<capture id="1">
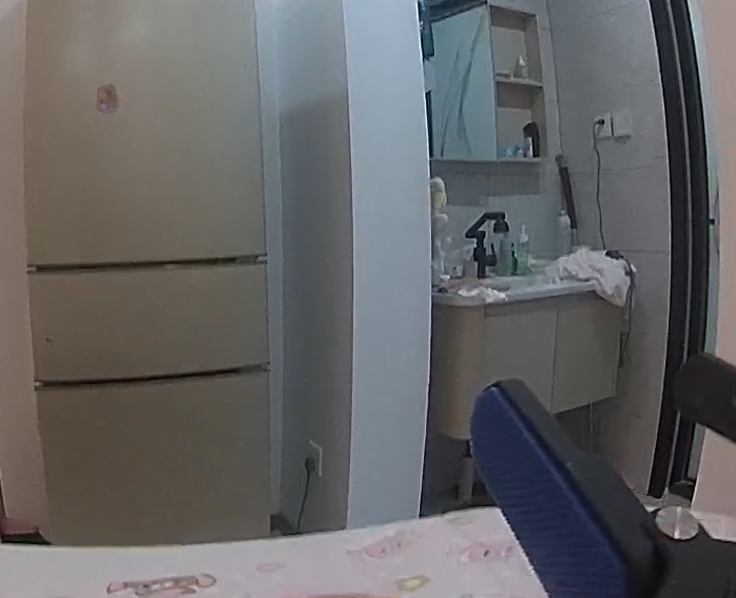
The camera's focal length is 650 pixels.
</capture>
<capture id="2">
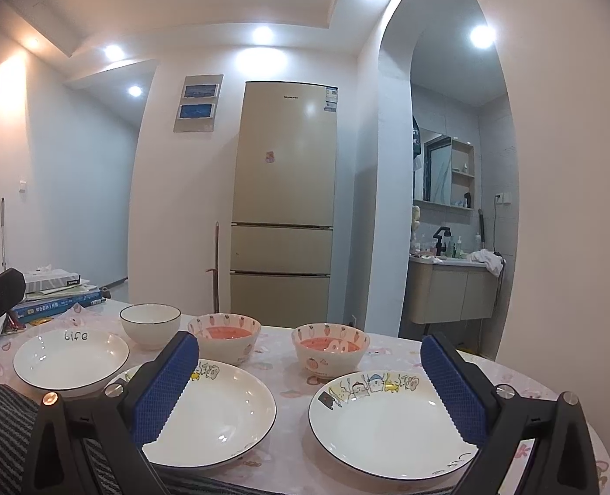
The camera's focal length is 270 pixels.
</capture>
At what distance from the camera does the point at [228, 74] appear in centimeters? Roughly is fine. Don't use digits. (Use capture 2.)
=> One hundred seventy-three centimetres
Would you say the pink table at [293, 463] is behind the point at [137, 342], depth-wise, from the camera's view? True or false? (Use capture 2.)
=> False
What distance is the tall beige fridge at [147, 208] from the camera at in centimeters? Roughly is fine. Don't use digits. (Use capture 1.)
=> One hundred twenty-eight centimetres
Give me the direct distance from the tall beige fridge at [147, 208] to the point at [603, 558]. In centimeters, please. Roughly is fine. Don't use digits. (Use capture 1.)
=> One hundred thirty-one centimetres
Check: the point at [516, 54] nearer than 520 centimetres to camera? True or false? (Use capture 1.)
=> True
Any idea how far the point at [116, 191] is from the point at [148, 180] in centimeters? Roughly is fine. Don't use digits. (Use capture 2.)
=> Two hundred centimetres
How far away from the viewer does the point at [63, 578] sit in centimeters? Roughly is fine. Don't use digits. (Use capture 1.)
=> Fifty-one centimetres
